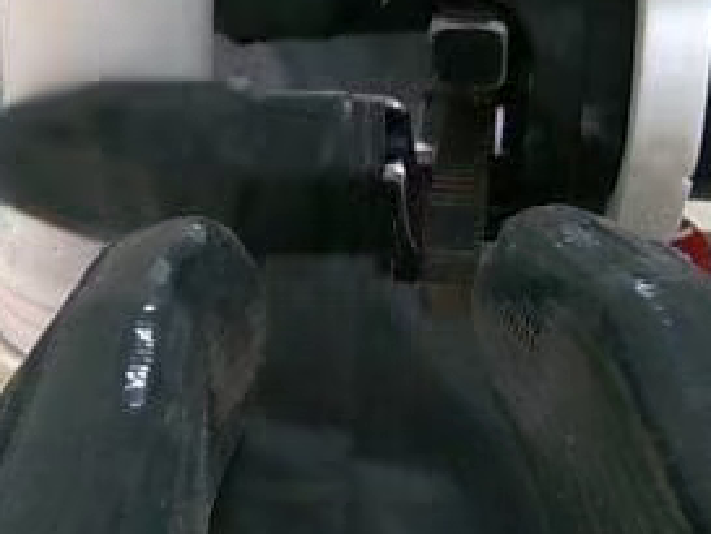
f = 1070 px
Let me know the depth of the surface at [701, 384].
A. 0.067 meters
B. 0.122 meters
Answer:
A
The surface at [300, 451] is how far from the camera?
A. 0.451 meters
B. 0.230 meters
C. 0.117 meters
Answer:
B
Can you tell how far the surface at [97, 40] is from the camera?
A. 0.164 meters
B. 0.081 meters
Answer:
A
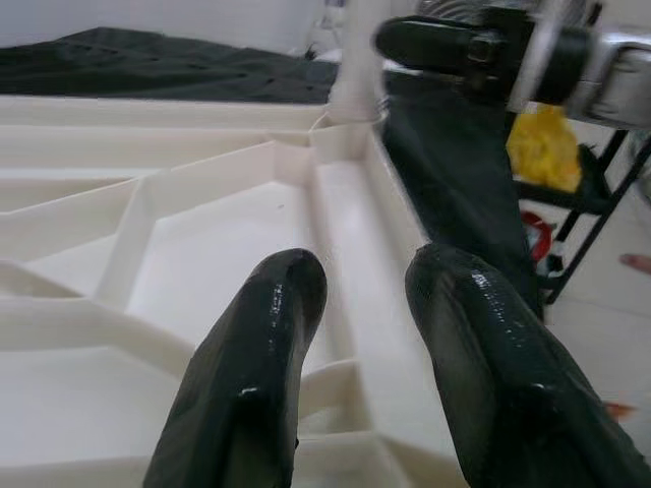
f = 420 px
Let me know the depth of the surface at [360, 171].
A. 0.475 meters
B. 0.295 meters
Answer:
B
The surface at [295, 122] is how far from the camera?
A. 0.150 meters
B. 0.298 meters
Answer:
B
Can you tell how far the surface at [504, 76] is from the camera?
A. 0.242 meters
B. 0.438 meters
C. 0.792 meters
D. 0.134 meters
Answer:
A
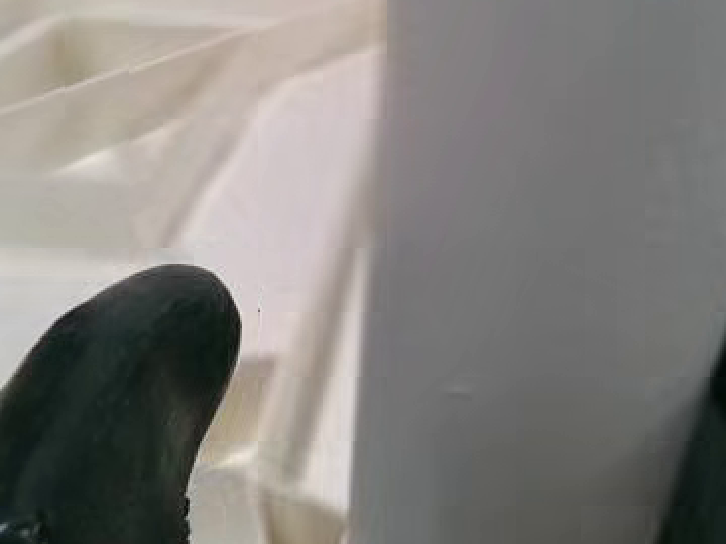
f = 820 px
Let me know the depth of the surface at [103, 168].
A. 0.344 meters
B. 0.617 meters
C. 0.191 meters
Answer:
A
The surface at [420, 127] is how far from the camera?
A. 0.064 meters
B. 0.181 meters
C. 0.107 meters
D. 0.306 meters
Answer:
A
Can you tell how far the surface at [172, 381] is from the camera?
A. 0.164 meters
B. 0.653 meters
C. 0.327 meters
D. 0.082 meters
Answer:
D
